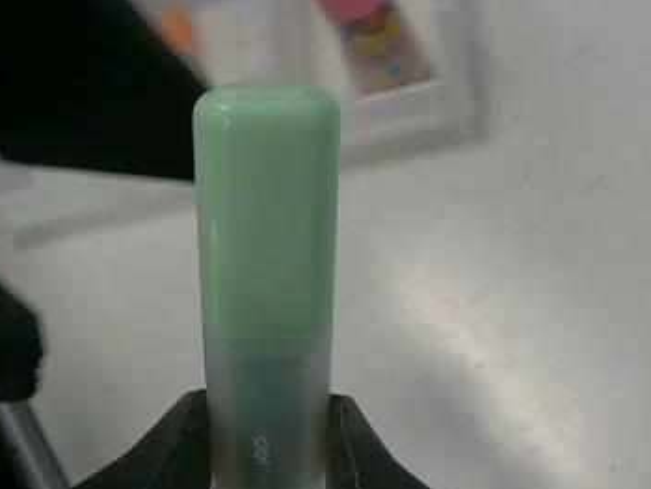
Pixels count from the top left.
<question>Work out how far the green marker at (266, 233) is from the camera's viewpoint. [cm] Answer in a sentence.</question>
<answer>The z-distance from the camera to the green marker at (266, 233) is 12.0 centimeters.</answer>
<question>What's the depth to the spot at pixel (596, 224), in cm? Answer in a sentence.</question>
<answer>The estimated depth of the spot at pixel (596, 224) from the camera is 42.3 centimeters.</answer>
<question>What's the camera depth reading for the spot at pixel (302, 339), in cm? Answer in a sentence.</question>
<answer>Along the camera's viewing axis, the spot at pixel (302, 339) is 12.7 centimeters out.</answer>
